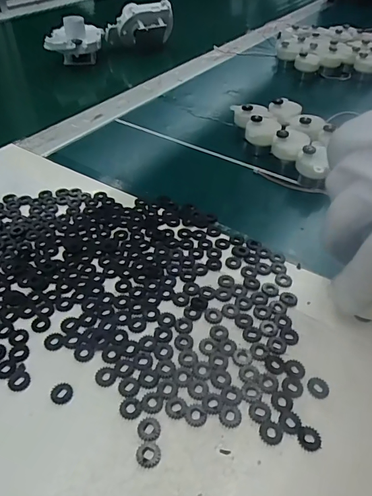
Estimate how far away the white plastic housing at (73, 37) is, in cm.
53.8
